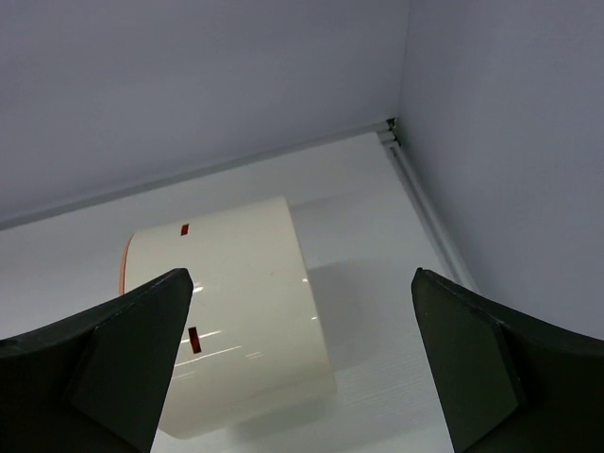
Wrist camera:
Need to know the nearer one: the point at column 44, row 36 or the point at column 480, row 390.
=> the point at column 480, row 390
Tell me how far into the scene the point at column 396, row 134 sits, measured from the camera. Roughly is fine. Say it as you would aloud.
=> seventy-five centimetres
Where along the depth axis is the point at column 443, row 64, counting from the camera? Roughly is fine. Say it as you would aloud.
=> fifty-three centimetres
